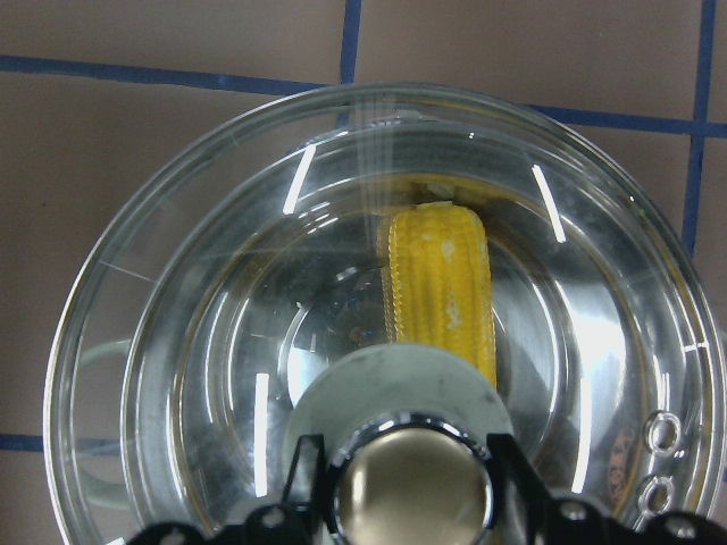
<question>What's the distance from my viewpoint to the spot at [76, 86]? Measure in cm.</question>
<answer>32.8</answer>
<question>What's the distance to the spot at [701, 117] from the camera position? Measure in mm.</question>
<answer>356</answer>
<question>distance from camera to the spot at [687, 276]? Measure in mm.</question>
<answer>196</answer>
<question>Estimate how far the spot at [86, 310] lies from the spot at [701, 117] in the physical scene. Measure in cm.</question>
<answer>38.6</answer>
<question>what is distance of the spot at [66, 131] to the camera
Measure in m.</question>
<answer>0.329</answer>
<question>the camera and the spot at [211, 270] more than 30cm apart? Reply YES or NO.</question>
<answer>NO</answer>
